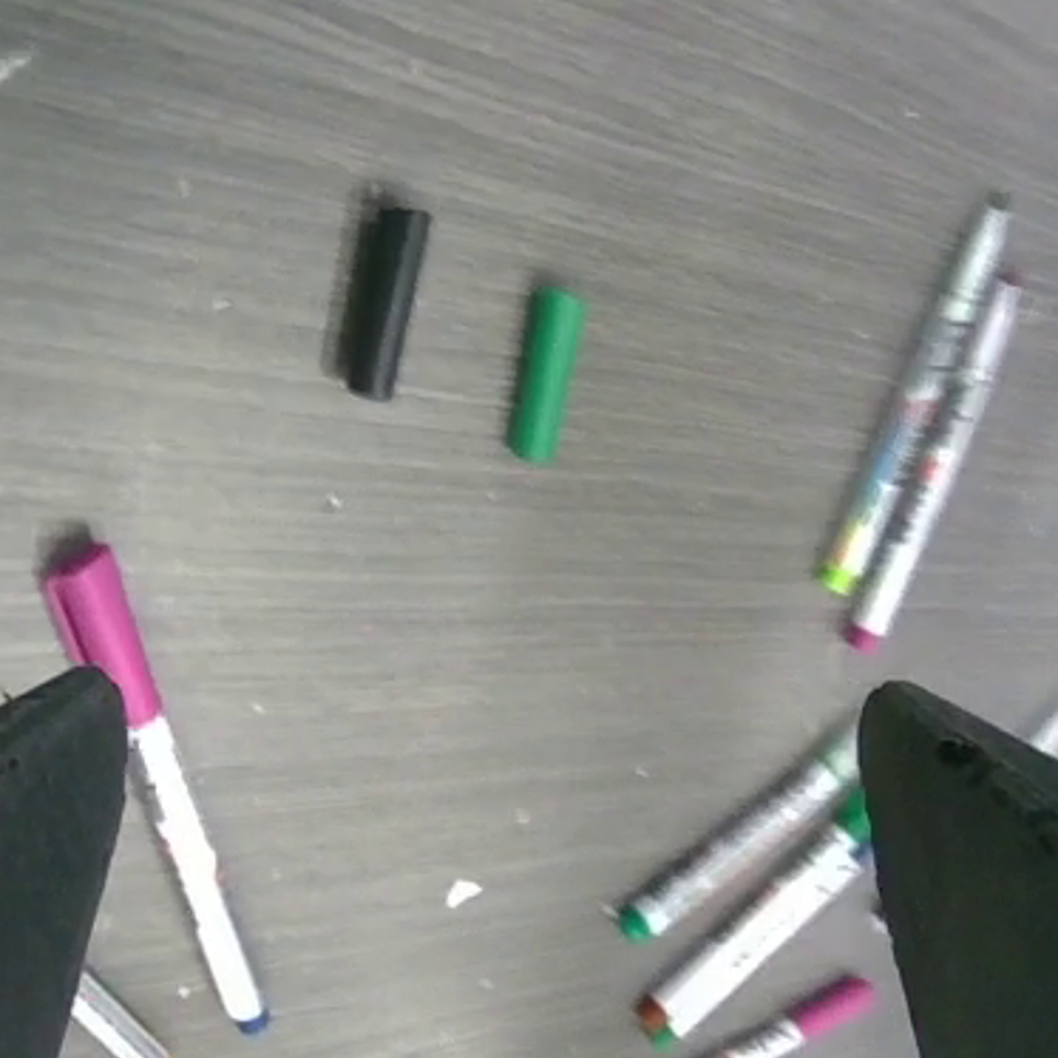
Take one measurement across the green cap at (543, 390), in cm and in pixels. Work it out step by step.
Real span ≈ 4.2 cm
Endpoints: (532, 461), (561, 290)
Apparent span = √((561 - 532)² + (461 - 290)²) = 173 px
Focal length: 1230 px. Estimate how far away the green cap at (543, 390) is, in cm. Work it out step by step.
Distance = focal length × real span / apparent span = 1230 × 4.2 / 173 = 29.9 cm
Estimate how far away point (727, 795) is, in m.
0.410
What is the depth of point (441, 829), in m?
0.340
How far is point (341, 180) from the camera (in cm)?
26.1
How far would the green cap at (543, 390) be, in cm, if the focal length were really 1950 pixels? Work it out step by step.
Distance = focal length × real span / apparent span = 1950 × 4.2 / 173 = 47.3 cm
